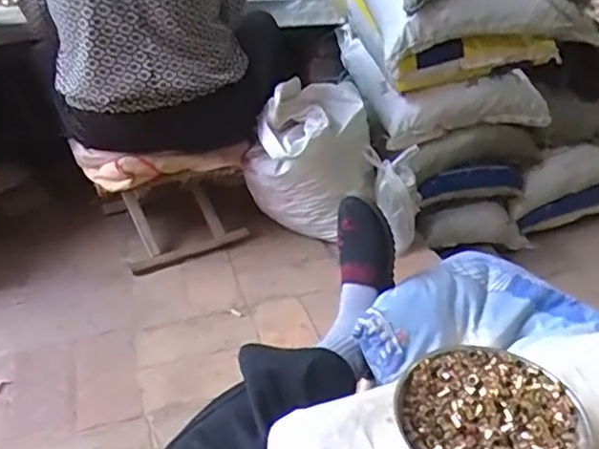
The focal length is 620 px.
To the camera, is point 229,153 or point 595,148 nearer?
point 229,153

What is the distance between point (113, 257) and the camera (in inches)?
58.56

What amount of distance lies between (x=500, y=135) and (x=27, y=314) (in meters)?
1.210

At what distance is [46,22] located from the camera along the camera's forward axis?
144.9cm

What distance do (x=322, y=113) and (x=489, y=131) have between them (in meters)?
0.454

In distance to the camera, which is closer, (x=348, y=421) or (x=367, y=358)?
(x=348, y=421)

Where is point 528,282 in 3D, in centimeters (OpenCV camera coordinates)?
(35.6, 9.0, 94.8)

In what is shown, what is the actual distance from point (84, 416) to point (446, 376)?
30.58 inches

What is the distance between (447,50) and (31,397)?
115.3 cm

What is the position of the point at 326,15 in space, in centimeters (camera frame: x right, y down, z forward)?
(8.1, -62.2, 186.9)

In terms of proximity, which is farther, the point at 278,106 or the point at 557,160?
the point at 557,160

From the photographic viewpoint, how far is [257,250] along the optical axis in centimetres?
150.7

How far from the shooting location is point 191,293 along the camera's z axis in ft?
4.440

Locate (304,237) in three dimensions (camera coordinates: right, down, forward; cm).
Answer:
(1.3, 3.3, 159.4)

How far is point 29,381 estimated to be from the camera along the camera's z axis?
1.167 meters

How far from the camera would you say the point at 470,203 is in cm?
173.9

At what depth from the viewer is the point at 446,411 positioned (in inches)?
20.42

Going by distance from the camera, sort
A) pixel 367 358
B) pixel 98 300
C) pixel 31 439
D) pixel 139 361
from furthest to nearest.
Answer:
pixel 98 300 > pixel 139 361 > pixel 31 439 > pixel 367 358

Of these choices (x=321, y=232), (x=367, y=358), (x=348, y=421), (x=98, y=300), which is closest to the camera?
(x=348, y=421)

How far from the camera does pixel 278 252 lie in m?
1.495

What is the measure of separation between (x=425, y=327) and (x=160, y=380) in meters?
0.561

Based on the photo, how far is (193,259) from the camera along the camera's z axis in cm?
146.5

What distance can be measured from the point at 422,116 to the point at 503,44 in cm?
26.1
